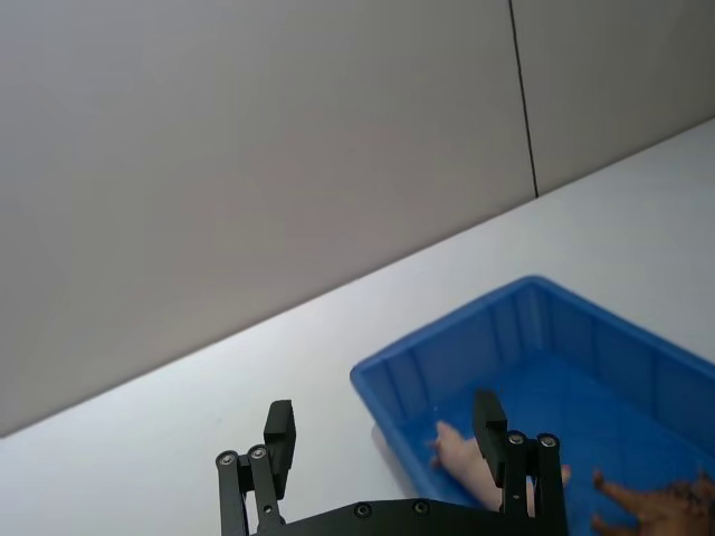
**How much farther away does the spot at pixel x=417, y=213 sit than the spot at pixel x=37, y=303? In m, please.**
That's about 0.125 meters.

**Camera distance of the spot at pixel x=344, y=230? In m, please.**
Roughly 0.569 meters.

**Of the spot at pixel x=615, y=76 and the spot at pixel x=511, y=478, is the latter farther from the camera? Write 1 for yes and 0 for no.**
0

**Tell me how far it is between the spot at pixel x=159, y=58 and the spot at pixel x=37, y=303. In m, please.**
Roughly 0.291 meters in a straight line.

